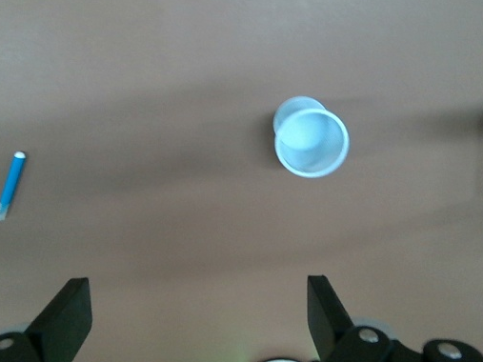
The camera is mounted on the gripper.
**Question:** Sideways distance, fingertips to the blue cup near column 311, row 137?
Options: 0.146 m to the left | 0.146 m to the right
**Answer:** 0.146 m to the right

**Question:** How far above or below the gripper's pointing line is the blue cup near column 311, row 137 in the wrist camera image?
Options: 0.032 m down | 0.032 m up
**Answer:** 0.032 m up

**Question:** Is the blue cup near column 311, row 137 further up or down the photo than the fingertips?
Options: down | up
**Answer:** up

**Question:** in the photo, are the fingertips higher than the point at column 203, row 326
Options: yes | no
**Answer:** yes

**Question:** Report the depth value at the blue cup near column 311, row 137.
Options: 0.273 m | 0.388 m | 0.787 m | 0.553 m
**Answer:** 0.553 m

